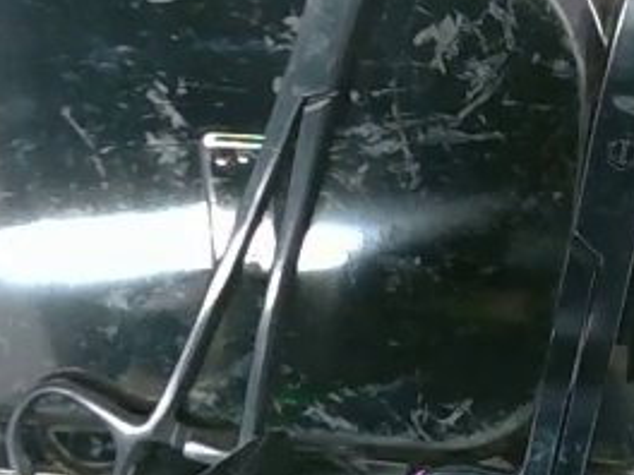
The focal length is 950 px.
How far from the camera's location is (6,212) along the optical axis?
172 millimetres

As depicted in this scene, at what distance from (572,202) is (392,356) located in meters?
0.04

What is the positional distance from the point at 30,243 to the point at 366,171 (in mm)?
62

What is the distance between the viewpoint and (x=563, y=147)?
142 millimetres

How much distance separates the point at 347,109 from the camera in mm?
149

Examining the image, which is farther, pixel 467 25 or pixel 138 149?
pixel 138 149

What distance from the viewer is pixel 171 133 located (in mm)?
159

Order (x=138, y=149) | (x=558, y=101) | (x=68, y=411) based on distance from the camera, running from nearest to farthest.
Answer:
1. (x=558, y=101)
2. (x=138, y=149)
3. (x=68, y=411)

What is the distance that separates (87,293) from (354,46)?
0.217 ft

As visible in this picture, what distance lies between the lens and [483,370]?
159 mm

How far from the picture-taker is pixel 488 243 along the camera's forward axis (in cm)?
15.1

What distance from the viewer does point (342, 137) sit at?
15.1cm

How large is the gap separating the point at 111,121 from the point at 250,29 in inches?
1.12

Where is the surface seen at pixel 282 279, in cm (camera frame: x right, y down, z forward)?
(-0.5, 0.7, 16.2)

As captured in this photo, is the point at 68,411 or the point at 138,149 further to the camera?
the point at 68,411

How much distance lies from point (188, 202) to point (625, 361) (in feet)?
0.25

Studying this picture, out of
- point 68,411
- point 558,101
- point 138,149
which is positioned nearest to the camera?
point 558,101

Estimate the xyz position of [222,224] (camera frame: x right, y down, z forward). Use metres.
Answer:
(-0.015, -0.002, 0.162)

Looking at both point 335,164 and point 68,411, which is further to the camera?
point 68,411

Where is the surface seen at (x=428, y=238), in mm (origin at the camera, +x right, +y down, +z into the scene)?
(18, 0, 153)

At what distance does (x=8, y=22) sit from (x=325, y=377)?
76 mm

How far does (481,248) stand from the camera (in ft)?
0.50

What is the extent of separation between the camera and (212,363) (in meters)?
0.17
